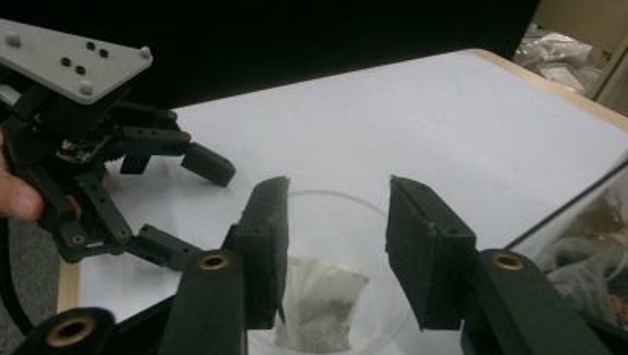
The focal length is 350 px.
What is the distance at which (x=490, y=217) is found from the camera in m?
0.266

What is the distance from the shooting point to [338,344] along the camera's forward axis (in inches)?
6.04

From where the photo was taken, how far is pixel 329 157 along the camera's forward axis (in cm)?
31.0

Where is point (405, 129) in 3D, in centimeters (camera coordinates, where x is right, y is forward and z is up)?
(9.1, 34.6, 4.8)

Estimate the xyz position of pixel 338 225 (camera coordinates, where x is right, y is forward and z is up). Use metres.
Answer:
(0.018, 0.254, -0.036)

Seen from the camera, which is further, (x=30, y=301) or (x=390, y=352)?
(x=30, y=301)

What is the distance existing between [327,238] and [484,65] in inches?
14.17

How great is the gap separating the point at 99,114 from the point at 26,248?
3.785 feet

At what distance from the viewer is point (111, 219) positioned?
0.195 meters

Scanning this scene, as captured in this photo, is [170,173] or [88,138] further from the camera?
[170,173]

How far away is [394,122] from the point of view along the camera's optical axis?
35.3 cm

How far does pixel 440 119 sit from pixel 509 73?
16.4 cm

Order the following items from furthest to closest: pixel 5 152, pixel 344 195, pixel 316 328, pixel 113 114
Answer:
pixel 344 195 > pixel 113 114 > pixel 5 152 > pixel 316 328

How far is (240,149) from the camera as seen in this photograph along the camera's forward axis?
1.043 ft

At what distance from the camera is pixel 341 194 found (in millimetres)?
276

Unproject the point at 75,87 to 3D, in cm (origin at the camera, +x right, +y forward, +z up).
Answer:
(-11.8, 16.7, 4.4)

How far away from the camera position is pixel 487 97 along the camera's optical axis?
400 mm

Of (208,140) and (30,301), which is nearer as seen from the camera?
(208,140)

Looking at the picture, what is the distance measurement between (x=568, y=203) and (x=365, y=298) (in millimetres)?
119

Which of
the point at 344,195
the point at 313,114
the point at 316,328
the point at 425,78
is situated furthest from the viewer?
the point at 425,78

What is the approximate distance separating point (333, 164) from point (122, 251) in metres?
0.177

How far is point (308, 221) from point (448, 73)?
30.0 centimetres

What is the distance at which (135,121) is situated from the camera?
24.6 centimetres
